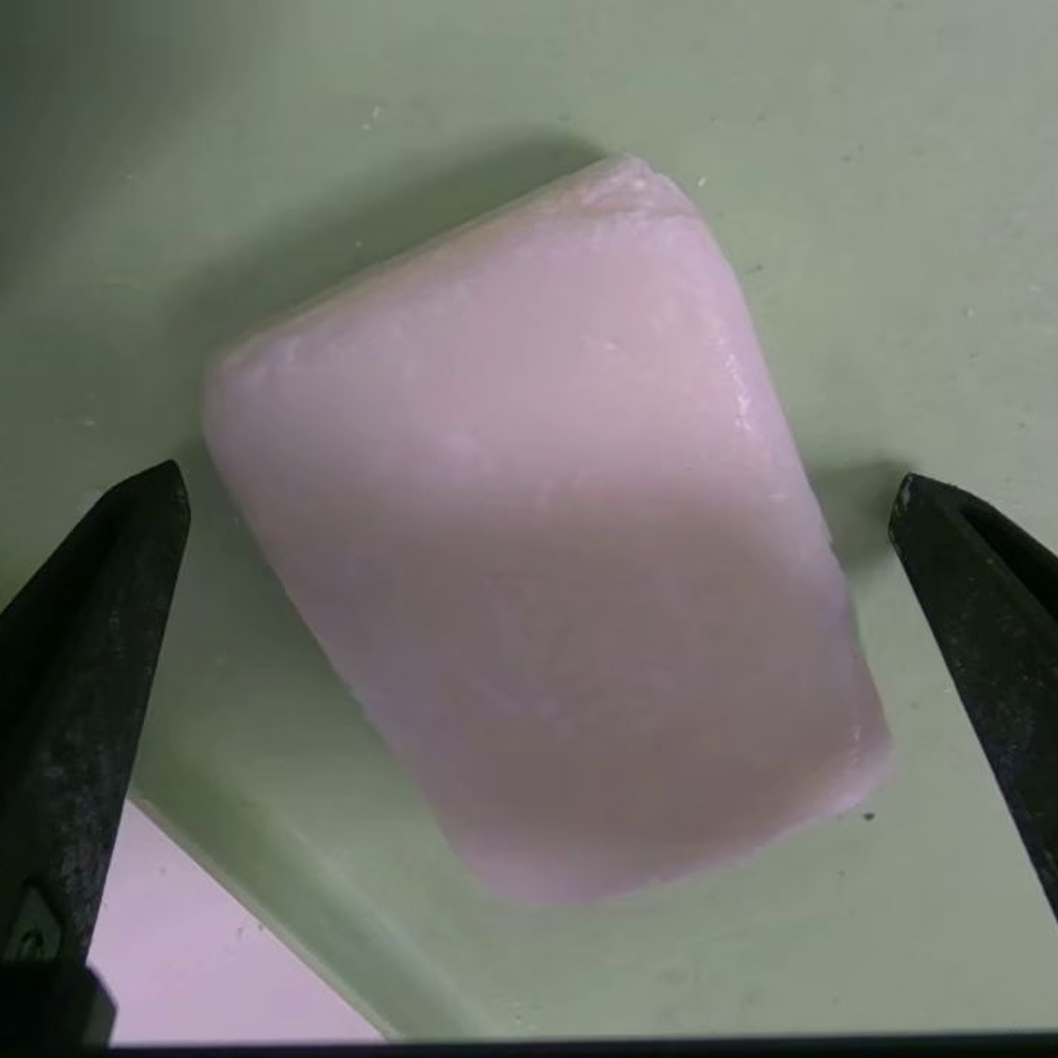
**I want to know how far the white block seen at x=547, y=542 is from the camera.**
10.2 cm

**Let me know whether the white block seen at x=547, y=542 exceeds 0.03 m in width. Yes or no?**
yes

